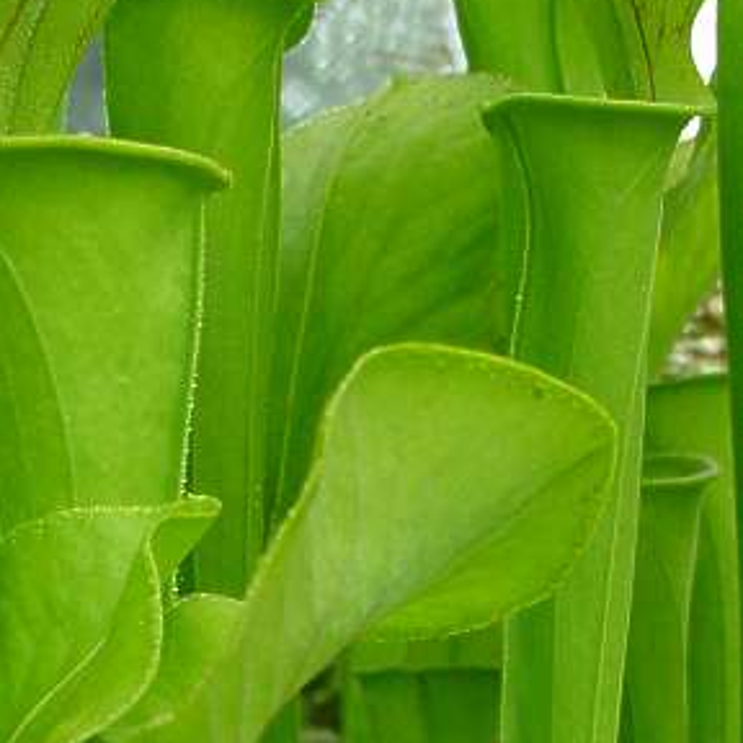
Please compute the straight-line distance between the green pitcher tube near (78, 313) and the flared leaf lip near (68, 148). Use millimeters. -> Just about 34 mm.
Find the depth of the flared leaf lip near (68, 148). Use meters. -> I'd say 0.538 m.
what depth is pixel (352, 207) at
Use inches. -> Looks like 28.5 in.
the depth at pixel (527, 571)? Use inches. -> Looks like 21.5 in.
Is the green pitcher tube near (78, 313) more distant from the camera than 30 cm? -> yep
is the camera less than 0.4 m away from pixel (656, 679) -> nope
